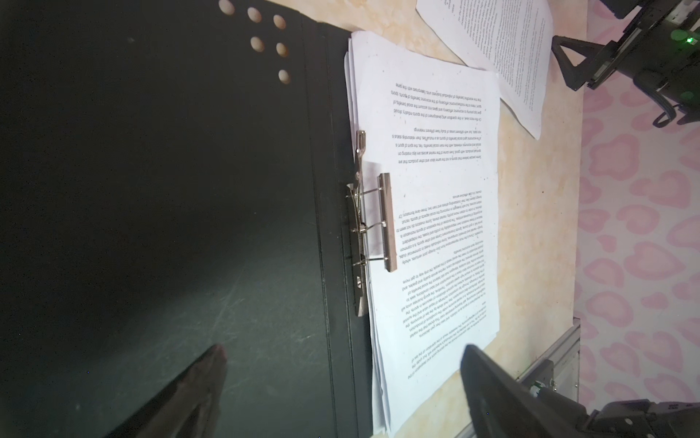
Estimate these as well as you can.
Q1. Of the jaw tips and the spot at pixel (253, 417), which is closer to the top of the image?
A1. The jaw tips

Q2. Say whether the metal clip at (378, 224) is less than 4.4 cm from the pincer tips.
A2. No

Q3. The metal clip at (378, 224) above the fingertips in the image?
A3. Yes

